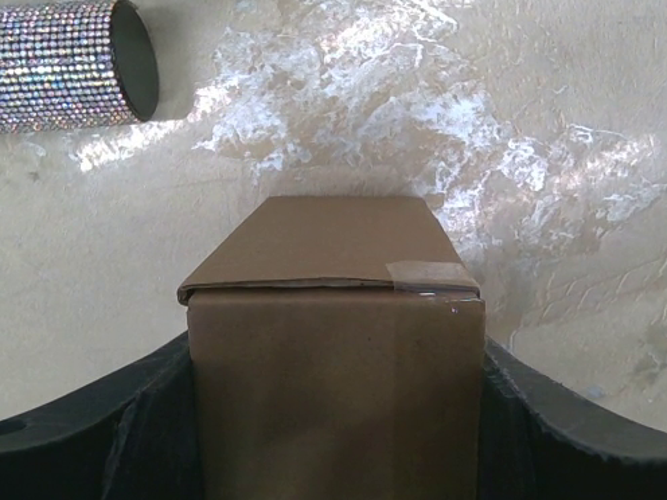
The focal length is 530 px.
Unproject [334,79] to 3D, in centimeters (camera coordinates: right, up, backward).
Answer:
(0.0, 6.2, -19.0)

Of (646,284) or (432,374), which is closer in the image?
(432,374)

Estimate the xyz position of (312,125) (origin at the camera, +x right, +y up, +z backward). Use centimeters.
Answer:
(-0.8, 4.6, -19.5)

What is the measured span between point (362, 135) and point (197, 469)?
128 millimetres

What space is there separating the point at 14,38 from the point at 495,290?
184 millimetres

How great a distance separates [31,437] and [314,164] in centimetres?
14.6

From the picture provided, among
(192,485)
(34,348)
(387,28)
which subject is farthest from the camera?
(34,348)

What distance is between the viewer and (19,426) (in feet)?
0.248

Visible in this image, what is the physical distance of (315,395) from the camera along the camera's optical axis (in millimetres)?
107

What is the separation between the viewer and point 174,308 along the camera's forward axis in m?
0.219

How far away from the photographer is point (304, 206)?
0.184m

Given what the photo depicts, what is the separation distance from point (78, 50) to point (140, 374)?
10.7 centimetres

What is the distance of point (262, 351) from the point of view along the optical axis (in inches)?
4.14

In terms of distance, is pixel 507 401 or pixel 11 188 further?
pixel 11 188

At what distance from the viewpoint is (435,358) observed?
104mm

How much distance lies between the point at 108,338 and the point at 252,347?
143 millimetres

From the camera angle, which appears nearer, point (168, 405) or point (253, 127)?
point (168, 405)

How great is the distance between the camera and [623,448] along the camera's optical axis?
6.0 centimetres

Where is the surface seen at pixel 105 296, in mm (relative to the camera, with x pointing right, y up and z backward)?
(-92, -19, -219)

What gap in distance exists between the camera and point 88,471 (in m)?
0.068

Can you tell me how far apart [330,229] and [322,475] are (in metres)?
0.067

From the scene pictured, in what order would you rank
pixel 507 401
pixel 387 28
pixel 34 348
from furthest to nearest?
pixel 34 348
pixel 387 28
pixel 507 401

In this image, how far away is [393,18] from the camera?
0.599ft
